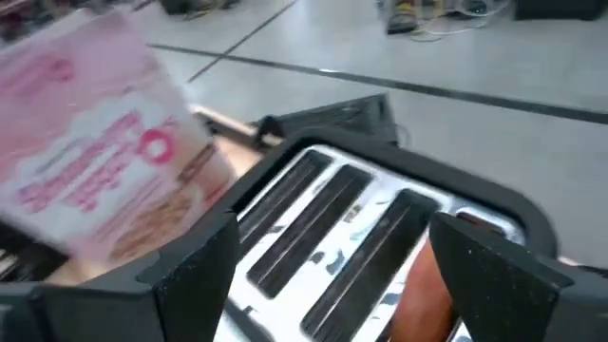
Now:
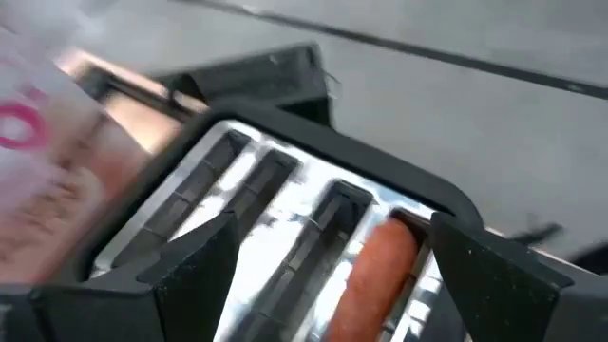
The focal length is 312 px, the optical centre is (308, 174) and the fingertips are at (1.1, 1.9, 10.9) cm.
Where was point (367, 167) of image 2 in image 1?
[434, 178]
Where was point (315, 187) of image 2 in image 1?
[386, 196]
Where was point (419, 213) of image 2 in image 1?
[487, 219]
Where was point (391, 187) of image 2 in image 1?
[460, 195]
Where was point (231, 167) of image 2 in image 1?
[312, 181]
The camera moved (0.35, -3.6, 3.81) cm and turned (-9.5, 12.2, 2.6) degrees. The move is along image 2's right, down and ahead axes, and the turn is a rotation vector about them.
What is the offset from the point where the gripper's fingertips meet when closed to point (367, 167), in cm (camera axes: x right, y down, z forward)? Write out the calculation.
Same point in image 1: (434, 178)
Lens distortion: small
Without the rotation = (434, 178) rotated by (9.5, -12.2, -2.6) degrees = (362, 123)
Disparity in y = 123 - 167 = -44 px
Pixels from centre = 123 - 174 = -51 px
Depth = (focal length * move down - pixels from centre * move ahead) / disparity = (312 * (-3.6) - (-51) * 3.81) / (-44) = (-1123.2 - (-194.31)) / (-44) = -928.89 / (-44) = 21.1 cm
Right of the camera = (x - centre x) * depth / focal length = (367 - 308) * 21.1 / 312 = 4.0 cm
Down from the camera = (y - centre y) * depth / focal length = (167 - 174) * 21.1 / 312 = -0.5 cm
From the fingertips = (right, down, depth) - fingertips = (4.0, -0.5, 21.1) - (1.1, 1.9, 10.9) = (2.9, -2.4, 10.2) cm
If I closed now, would that point be between the fingertips? no
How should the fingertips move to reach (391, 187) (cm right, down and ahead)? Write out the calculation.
Same point in image 1: (460, 195)
Lens distortion: small
Without the rotation = (460, 195) rotated by (9.5, -12.2, -2.6) degrees = (384, 138)
Disparity in y = 138 - 187 = -49 px
Pixels from centre = 138 - 174 = -36 px
Depth = (focal length * move down - pixels from centre * move ahead) / disparity = (312 * (-3.6) - (-36) * 3.81) / (-49) = (-1123.2 - (-137.16)) / (-49) = -986.04 / (-49) = 20.1 cm
Right of the camera = (x - centre x) * depth / focal length = (391 - 308) * 20.1 / 312 = 5.3 cm
Down from the camera = (y - centre y) * depth / focal length = (187 - 174) * 20.1 / 312 = 0.8 cm
From the fingertips = (right, down, depth) - fingertips = (5.3, 0.8, 20.1) - (1.1, 1.9, 10.9) = (4.2, -1.1, 9.2) cm
If I closed now, would that point be between the fingertips? no
